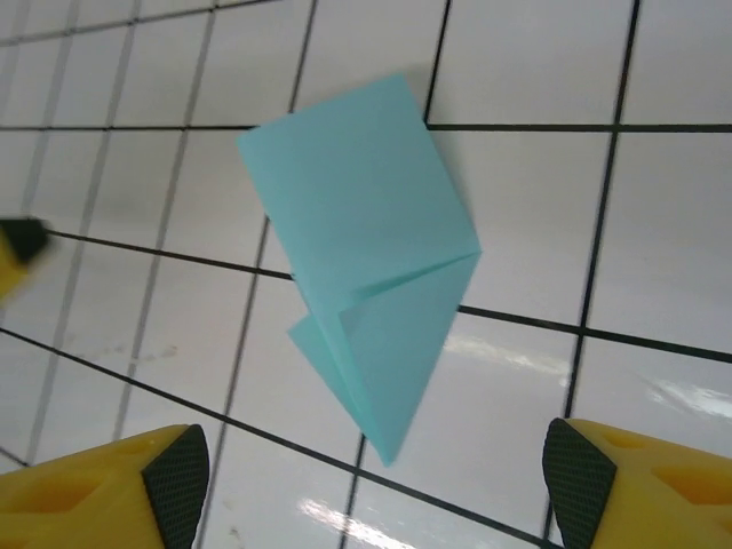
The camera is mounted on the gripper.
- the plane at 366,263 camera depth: 239 millimetres.
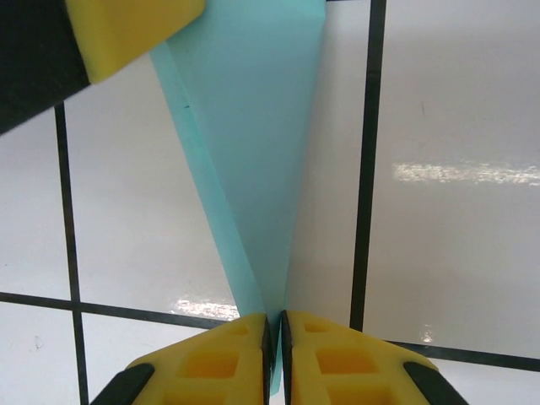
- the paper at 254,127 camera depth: 93 millimetres.
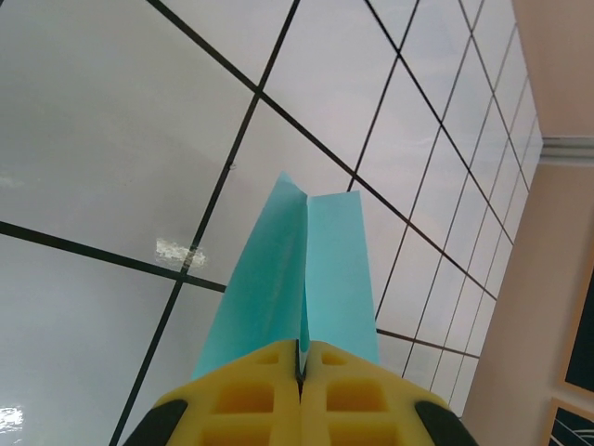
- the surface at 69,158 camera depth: 132 millimetres.
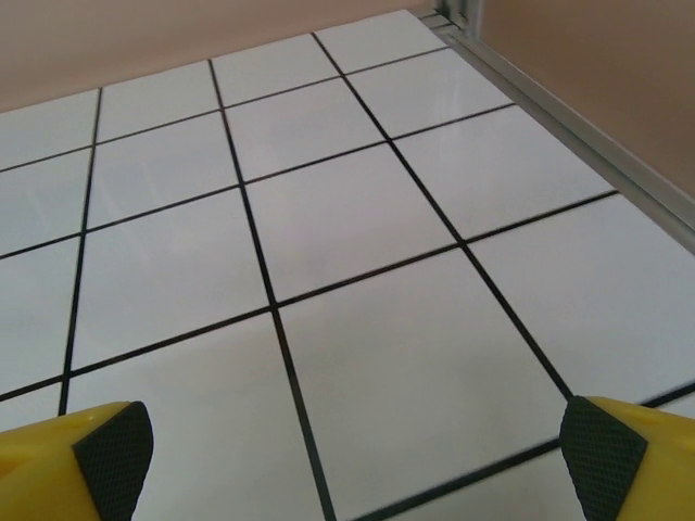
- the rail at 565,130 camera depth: 273 millimetres.
